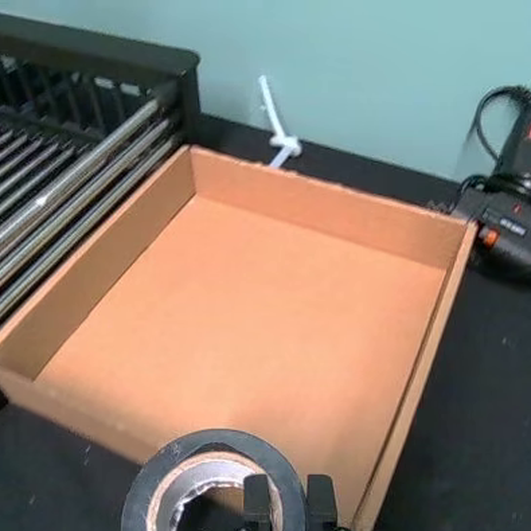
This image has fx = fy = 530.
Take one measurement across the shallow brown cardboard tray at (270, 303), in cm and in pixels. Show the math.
Physical size ≈ 20.1 cm
Edges: (61, 265), (424, 381)
Apparent size = √((424 - 61)² + (381 - 265)²) = 381 px
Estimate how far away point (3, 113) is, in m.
0.441
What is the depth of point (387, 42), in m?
0.361
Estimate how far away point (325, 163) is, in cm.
41.6
